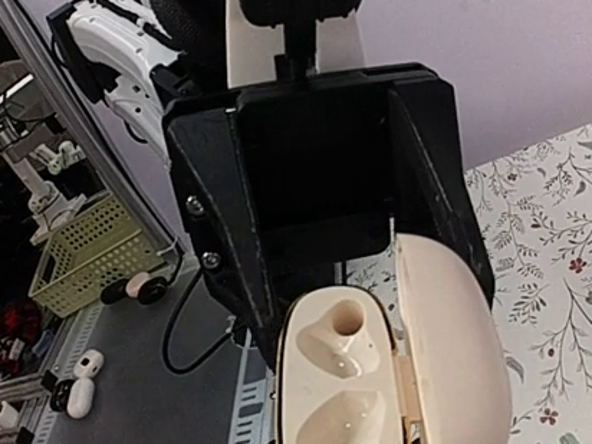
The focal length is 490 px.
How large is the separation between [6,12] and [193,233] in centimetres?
64.1

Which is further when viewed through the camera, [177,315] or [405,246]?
[177,315]

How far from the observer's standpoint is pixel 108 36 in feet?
1.185

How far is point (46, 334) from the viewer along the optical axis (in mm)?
1263

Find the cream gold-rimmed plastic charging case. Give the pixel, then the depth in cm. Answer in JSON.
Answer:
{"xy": [338, 418], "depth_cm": 8.1}

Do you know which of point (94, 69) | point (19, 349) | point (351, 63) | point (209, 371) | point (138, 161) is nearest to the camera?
point (351, 63)

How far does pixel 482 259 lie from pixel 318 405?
0.055m

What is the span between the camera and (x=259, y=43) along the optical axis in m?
0.170

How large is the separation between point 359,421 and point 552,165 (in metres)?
0.569

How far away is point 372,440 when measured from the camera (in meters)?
0.076

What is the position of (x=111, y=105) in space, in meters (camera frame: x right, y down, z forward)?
(-0.195, -0.120, 0.481)

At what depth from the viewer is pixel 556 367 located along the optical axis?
0.356 metres

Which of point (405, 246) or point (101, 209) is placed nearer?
point (405, 246)

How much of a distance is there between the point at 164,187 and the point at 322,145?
2.071 ft

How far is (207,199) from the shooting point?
0.128m

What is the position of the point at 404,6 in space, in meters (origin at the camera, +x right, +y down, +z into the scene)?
(0.135, -0.275, 0.573)

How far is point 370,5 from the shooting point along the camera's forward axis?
577mm

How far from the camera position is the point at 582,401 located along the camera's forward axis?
32.0 centimetres
